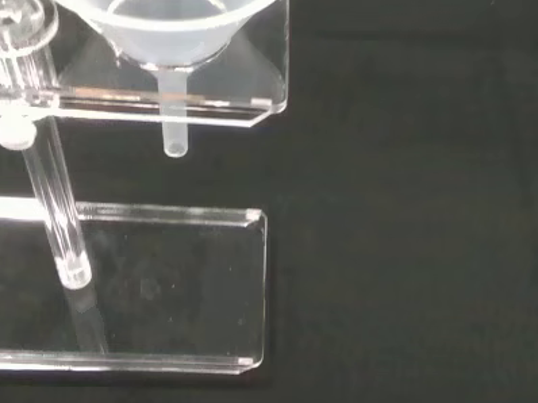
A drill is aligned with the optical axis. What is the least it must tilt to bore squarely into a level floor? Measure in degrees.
36
